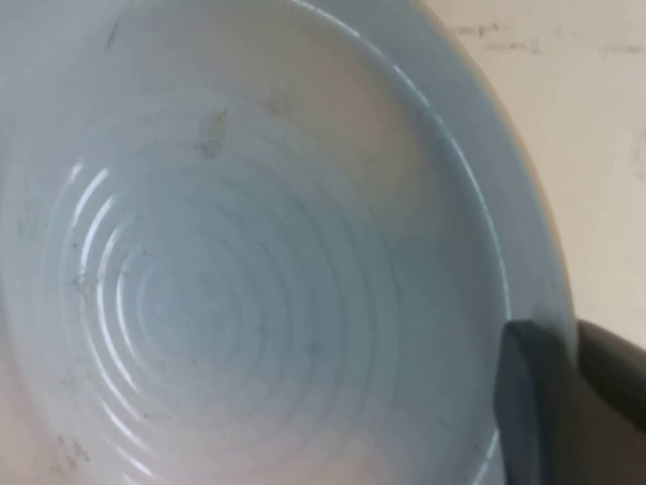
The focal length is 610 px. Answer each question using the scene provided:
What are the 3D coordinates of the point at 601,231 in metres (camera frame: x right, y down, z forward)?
(0.093, -0.006, 0.200)

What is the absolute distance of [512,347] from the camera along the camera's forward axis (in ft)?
0.375

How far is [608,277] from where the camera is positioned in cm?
19.9

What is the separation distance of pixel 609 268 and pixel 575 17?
0.084 m

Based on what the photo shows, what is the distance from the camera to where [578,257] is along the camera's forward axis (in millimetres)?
203

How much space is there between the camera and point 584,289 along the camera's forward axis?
20.2 centimetres

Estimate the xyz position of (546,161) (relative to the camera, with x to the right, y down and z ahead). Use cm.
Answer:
(7.8, -3.0, 20.7)

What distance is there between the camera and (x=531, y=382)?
98 mm

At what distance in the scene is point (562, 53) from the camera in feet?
0.675

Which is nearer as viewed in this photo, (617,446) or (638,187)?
(617,446)

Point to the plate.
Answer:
(233,262)

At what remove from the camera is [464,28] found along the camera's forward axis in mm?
218

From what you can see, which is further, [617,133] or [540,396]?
[617,133]

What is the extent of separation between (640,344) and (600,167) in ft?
0.191

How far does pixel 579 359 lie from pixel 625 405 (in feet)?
0.040

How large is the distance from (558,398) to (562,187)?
0.446 feet

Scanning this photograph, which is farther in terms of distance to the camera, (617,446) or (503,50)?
(503,50)

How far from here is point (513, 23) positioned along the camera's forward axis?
21.2 cm
